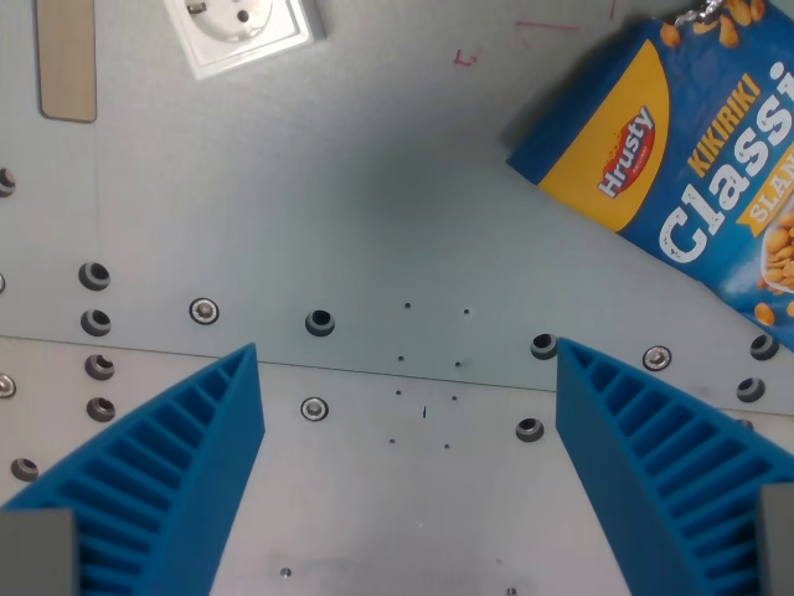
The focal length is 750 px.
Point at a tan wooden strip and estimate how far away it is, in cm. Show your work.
Position in the image: (67, 60)
Opposite edges: (37, 62), (94, 60)
Size in the image = √((94 - 37)² + (62 - 60)²) = 57 px
Real size ≈ 3.1 cm
Depth = focal length · real size / size in the image = 750 · 3.1 / 57 = 40.8 cm
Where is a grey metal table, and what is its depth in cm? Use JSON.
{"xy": [371, 186], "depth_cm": 42.6}
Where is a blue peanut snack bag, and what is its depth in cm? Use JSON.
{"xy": [695, 162], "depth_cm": 39.2}
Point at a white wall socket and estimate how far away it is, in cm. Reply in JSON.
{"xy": [243, 29], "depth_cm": 35.9}
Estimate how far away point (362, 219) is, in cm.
43.3
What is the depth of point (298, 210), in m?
0.431
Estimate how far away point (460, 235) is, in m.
0.437
